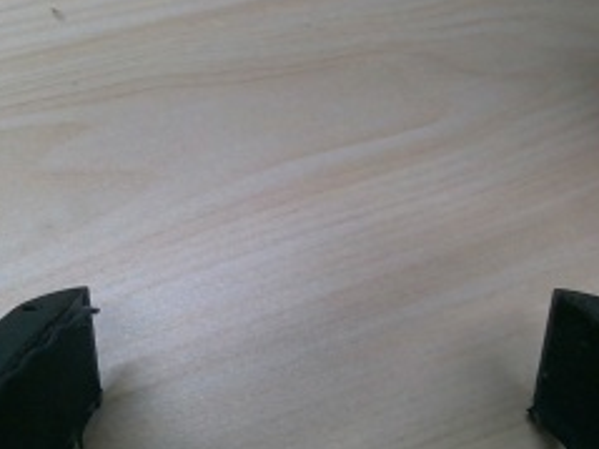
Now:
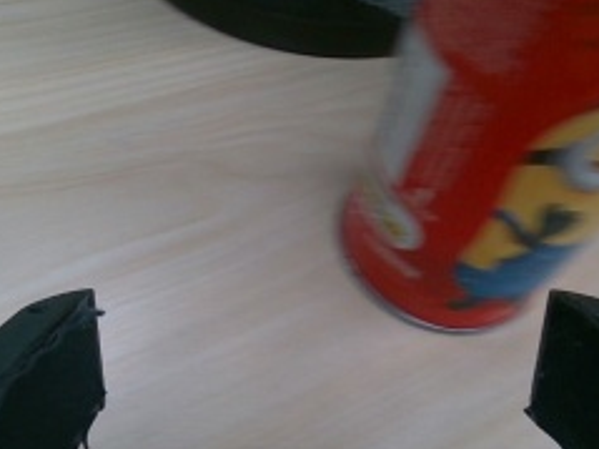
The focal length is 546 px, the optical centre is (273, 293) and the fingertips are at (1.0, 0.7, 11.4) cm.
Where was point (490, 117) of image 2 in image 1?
out of view
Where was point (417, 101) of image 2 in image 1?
out of view
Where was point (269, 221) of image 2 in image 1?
[518, 131]
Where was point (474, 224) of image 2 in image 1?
out of view
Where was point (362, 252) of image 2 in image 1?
out of view
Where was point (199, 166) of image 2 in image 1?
[420, 60]
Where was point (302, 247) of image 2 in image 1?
[565, 165]
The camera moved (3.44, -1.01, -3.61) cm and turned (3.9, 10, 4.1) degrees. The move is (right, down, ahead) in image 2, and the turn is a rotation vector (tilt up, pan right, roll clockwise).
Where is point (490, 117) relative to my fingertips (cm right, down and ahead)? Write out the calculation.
Same point in image 1: out of view, so can't triangulate
Depth ≈ 11.1 cm
Right of the camera = (x - centre x) * depth / focal length = (490 - 273) * 11.1 / 546 = 4.4 cm
Down from the camera = (y - centre y) * depth / focal length = (117 - 293) * 11.1 / 546 = -3.6 cm
Offset = (right, down, depth) - fingertips = (4.4, -3.6, 11.1) - (1.0, 0.7, 11.4) = (3.4, -4.3, -0.3) cm
Between the fingers? no
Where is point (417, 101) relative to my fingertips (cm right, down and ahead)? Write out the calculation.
Same point in image 1: out of view, so can't triangulate
Depth ≈ 12.3 cm
Right of the camera = (x - centre x) * depth / focal length = (417 - 273) * 12.3 / 546 = 3.2 cm
Down from the camera = (y - centre y) * depth / focal length = (101 - 293) * 12.3 / 546 = -4.3 cm
Offset = (right, down, depth) - fingertips = (3.2, -4.3, 12.3) - (1.0, 0.7, 11.4) = (2.2, -5.0, 0.9) cm
Between the fingers? no
